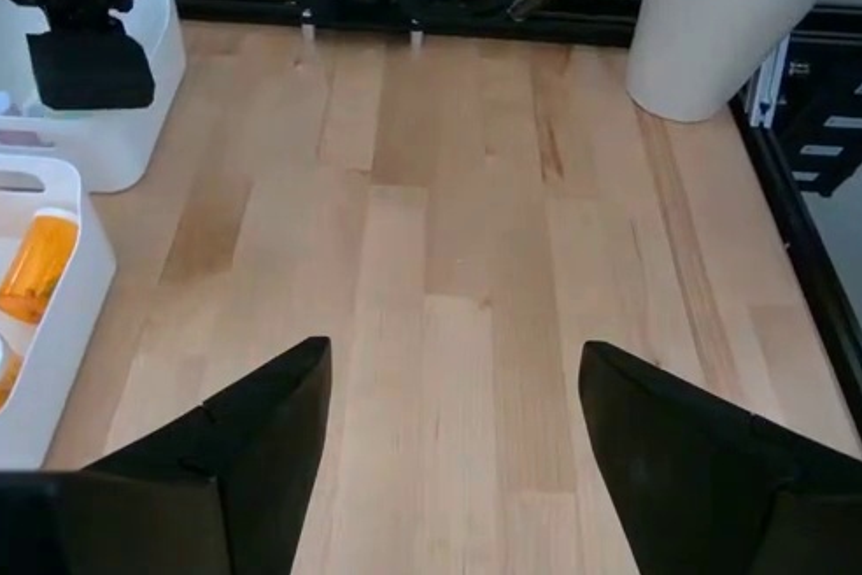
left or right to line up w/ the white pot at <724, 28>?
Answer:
right
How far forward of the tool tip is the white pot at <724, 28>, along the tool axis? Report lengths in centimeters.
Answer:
37.5 centimeters
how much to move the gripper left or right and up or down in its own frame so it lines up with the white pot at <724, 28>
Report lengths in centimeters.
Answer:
23.3 centimeters right, 8.3 centimeters up
